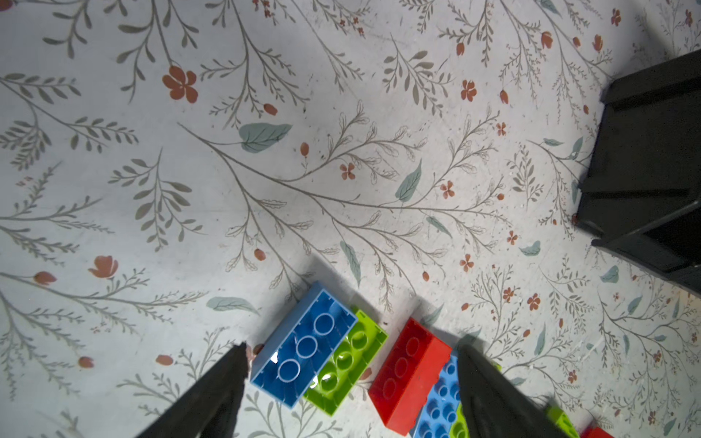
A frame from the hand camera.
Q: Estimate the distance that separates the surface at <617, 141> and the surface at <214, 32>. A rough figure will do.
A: 0.35 meters
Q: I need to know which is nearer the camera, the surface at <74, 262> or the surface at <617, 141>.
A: the surface at <74, 262>
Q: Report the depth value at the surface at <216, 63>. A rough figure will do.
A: 0.15 meters
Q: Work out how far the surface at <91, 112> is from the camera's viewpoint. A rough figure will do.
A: 0.13 meters
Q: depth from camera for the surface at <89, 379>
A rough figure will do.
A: 0.13 meters
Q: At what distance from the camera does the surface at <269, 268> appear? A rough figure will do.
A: 0.16 meters
